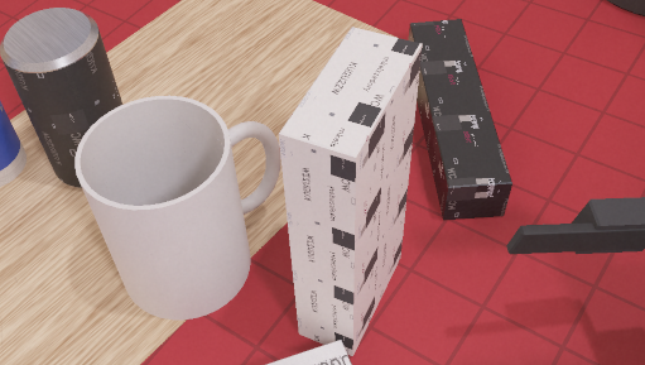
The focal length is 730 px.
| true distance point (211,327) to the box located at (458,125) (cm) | 22 |
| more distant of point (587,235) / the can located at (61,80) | can located at (61,80) |
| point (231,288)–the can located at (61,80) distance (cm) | 17 |
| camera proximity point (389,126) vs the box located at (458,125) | point (389,126) |
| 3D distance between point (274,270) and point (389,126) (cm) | 18 |
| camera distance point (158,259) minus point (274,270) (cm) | -8 |
